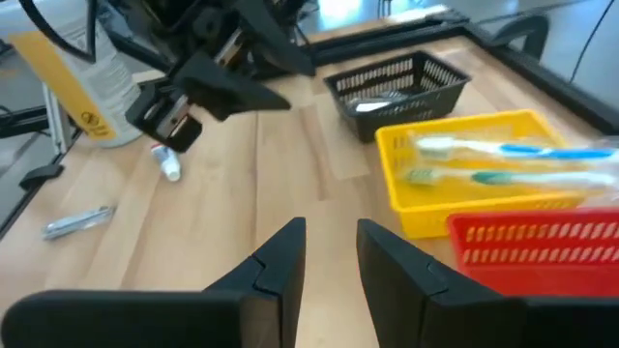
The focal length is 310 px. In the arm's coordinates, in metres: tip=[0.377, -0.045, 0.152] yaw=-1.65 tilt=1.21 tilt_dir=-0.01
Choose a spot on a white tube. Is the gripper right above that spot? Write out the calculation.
White tube: pixel (170, 170)
Going straight down, the gripper lands: below the picture
Error right in the picture ≈ -0.216 m
Error up in the picture ≈ 0.238 m
Picture right, in the arm's axes = (cos(yaw), sin(yaw)) = (cos(-1.65), sin(-1.65)) = (-0.079, -0.997)
Picture up, in the arm's axes = (-sin(yaw), cos(yaw)) = (0.997, -0.079)
Move = error right · picture right + error up · picture up = -0.216 · (-0.079, -0.997) + 0.238 · (0.997, -0.079) = (0.254, 0.197) m
Goal = tip + move = (0.377, -0.045) + (0.254, 0.197) = (0.631, 0.152) m
Length of the move = √(0.254² + 0.197²) = 0.321 m
Lined up (within 0.02 m)? 0.321 ≥ 0.02, so no
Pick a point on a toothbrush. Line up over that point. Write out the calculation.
Toothbrush: pixel (435, 146)
Going straight down, the gripper lands: below the picture
Error right in the picture ≈ 0.093 m
Error up in the picture ≈ 0.175 m
Picture right, in the arm's axes = (cos(yaw), sin(yaw)) = (cos(-1.65), sin(-1.65)) = (-0.079, -0.997)
Picture up, in the arm's axes = (-sin(yaw), cos(yaw)) = (0.997, -0.079)
Move = error right · picture right + error up · picture up = 0.093 · (-0.079, -0.997) + 0.175 · (0.997, -0.079) = (0.167, -0.107) m
Goal = tip + move = (0.377, -0.045) + (0.167, -0.107) = (0.544, -0.152) m
Length of the move = √(0.167² + (-0.107)²) = 0.198 m
Lined up already (within 0.02 m)? 0.198 ≥ 0.02, so no
